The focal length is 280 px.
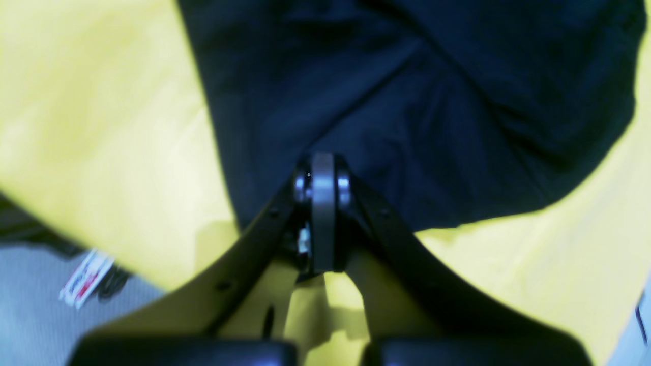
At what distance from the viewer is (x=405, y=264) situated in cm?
6.4

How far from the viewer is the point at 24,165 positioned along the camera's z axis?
130 mm

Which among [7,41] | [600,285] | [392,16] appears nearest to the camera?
[7,41]

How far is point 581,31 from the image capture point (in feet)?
0.779

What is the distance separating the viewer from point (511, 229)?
0.233 metres

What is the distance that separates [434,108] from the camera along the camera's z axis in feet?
0.647

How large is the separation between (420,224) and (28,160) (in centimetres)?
22.3

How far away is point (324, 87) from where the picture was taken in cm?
17.3

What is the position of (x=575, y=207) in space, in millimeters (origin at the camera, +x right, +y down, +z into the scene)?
(232, 22, 257)

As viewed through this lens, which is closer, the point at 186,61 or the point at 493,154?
the point at 186,61

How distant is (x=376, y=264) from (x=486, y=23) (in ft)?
0.713

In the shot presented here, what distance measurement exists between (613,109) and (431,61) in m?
0.202

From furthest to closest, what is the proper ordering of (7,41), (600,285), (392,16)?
(600,285) → (392,16) → (7,41)

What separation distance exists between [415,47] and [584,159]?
194mm

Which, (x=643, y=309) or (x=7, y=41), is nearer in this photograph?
(x=7, y=41)

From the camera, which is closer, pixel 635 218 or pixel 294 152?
pixel 294 152

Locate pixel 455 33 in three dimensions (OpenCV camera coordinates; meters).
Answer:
(0.091, -0.105, 0.195)

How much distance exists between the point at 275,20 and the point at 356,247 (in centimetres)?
14.1

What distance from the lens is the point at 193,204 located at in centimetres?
15.5

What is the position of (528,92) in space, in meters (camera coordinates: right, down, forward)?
(0.159, -0.071, 0.217)

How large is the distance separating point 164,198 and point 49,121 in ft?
0.204

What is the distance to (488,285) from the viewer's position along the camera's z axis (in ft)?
0.755

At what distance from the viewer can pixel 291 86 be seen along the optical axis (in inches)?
6.58
